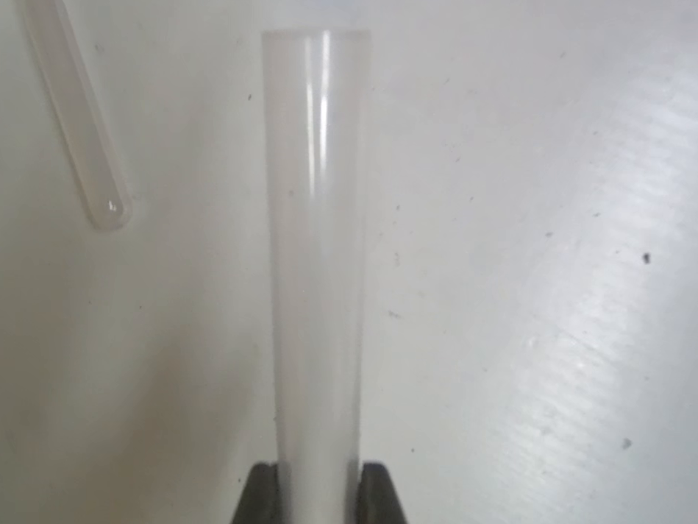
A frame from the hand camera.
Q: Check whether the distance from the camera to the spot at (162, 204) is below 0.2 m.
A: yes
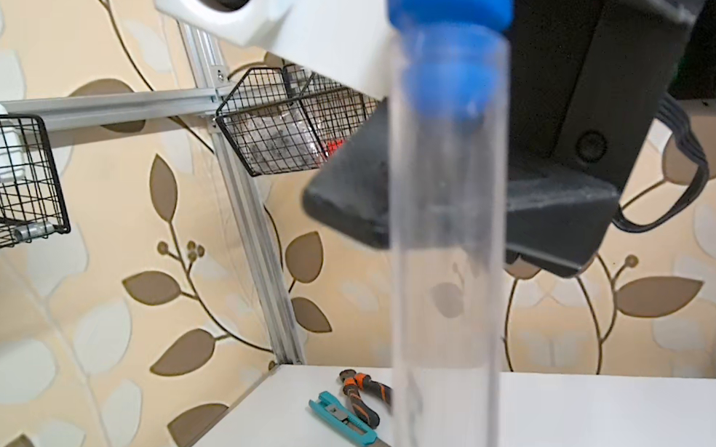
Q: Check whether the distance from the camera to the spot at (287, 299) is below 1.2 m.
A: yes
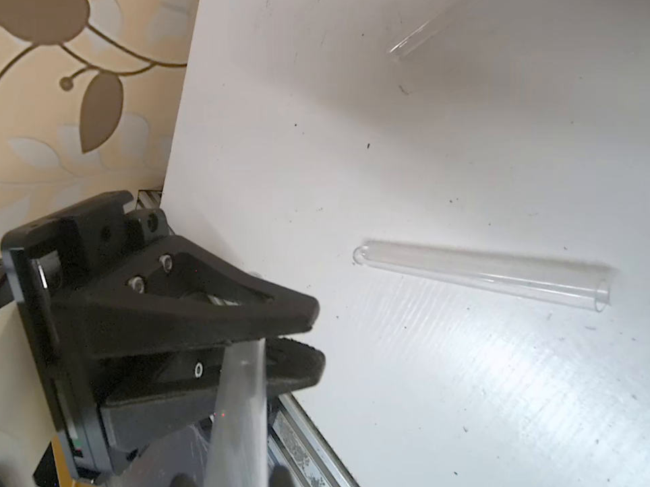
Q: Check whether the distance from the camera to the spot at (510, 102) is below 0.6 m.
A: yes
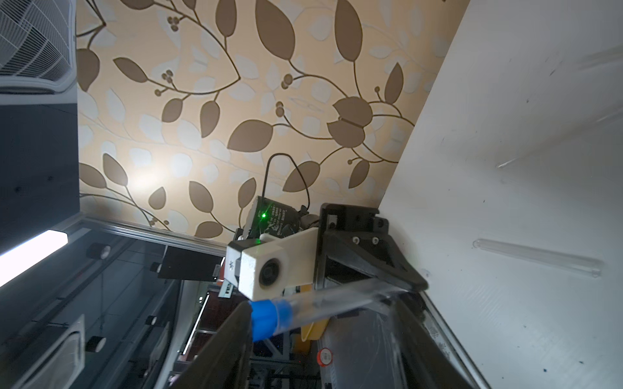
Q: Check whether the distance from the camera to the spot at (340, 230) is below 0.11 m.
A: no
